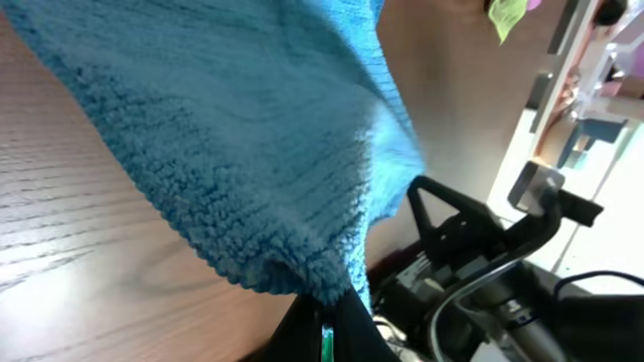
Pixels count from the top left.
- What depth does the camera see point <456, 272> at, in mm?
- I'd say 273 millimetres.
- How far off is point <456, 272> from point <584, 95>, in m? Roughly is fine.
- It's about 1.17 metres.
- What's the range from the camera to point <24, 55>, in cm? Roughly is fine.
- About 14 centimetres.
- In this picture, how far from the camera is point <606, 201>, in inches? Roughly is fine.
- About 113 inches from the camera.
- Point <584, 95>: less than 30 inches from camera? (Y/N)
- N
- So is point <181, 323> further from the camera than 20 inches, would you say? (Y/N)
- N
